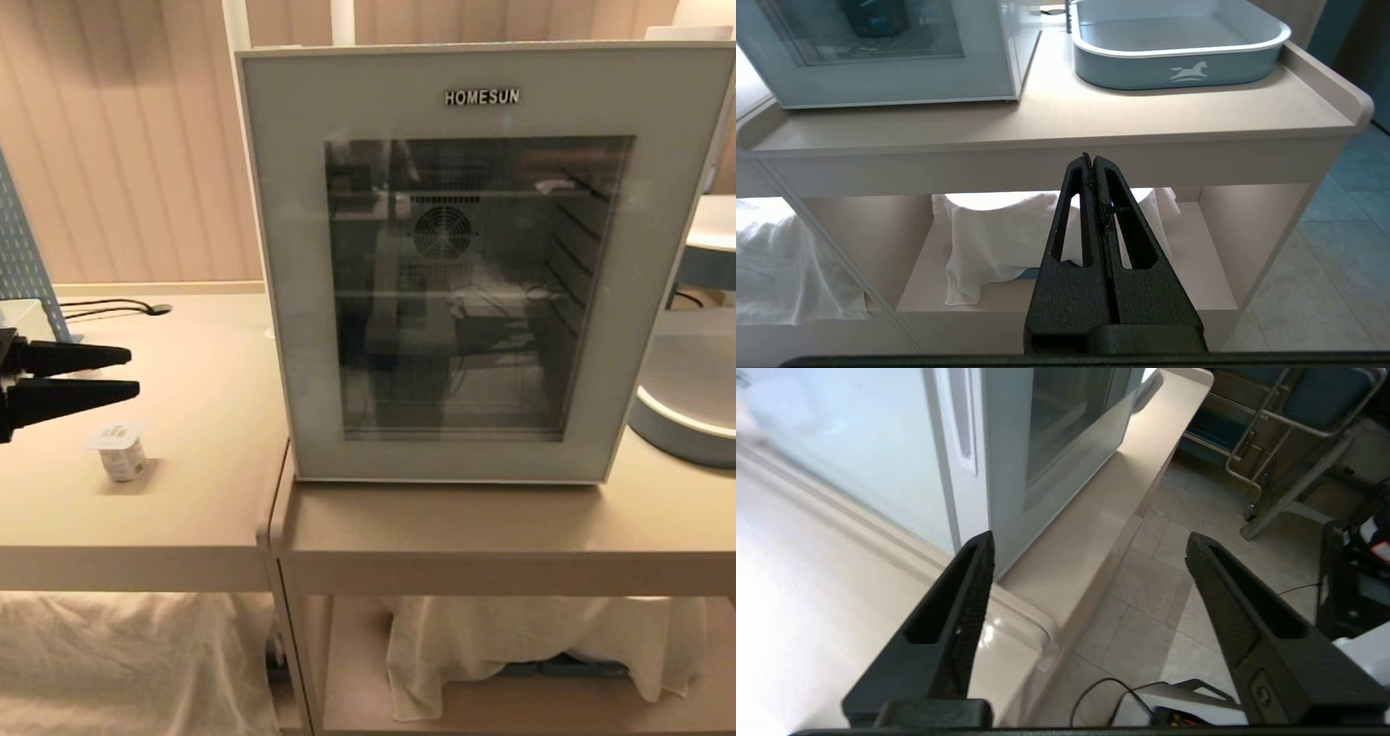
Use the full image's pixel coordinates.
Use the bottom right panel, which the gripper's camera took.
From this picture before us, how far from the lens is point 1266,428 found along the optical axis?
1694 mm

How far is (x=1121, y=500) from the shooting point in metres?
0.542

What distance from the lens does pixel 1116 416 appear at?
1.695 ft

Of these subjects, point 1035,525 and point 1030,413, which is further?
point 1035,525

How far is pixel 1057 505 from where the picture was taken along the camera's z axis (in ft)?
1.514

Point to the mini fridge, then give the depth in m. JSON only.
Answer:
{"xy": [864, 444], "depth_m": 0.317}

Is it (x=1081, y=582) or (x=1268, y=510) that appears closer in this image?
(x=1081, y=582)

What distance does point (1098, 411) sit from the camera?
434mm

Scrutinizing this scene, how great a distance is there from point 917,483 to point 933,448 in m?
0.060

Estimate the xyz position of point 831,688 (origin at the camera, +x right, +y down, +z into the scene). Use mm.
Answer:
(-223, 128, 314)

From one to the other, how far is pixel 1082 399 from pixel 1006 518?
16.3cm

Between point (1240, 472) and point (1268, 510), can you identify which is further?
point (1240, 472)

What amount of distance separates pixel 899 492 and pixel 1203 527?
1.806m

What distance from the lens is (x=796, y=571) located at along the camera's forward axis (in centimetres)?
38.8

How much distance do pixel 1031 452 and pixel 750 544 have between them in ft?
1.228

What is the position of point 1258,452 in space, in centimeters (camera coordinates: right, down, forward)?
(105.2, -55.4, 178.8)

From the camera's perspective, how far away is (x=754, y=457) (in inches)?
18.33

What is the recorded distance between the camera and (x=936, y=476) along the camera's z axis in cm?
29.0
